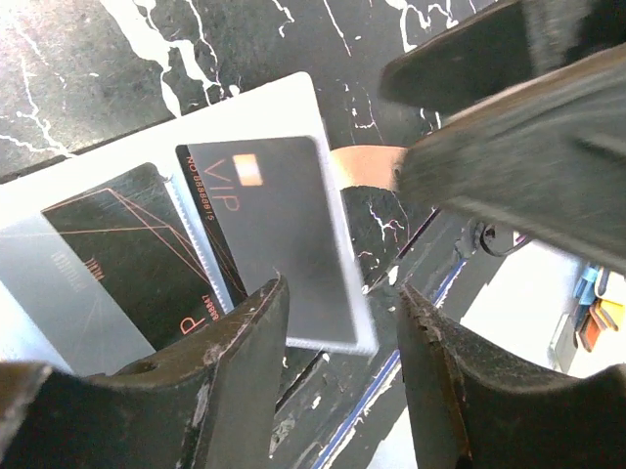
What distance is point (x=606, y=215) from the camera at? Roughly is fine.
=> about 9 cm
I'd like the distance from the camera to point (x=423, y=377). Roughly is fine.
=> about 9 cm
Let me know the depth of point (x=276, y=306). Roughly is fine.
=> about 13 cm
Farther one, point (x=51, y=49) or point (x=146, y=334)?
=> point (x=146, y=334)
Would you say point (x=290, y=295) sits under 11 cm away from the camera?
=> no
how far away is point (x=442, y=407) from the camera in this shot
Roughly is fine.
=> about 8 cm
